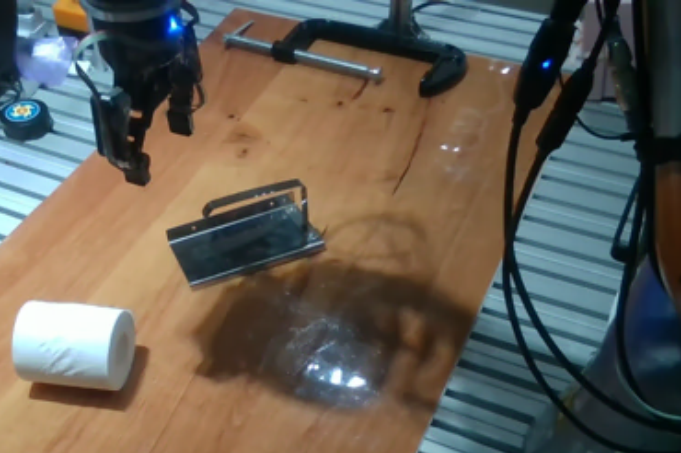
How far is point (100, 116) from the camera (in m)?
0.737
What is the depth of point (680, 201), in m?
0.497
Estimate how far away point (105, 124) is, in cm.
74.1
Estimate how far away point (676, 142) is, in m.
0.490
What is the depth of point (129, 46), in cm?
71.2
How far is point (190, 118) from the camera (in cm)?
84.8
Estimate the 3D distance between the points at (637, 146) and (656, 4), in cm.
8.7
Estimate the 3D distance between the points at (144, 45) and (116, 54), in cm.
2.7
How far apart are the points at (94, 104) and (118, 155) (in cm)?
4.9
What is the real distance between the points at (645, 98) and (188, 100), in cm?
46.1
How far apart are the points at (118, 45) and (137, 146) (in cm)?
9.3
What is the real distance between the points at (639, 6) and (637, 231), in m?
0.136
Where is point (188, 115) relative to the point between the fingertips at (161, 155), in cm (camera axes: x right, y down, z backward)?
2.7, -4.1, -0.4
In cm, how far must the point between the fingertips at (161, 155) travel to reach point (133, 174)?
5.9
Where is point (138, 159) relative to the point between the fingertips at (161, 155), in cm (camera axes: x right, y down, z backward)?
-1.3, 1.5, 5.6
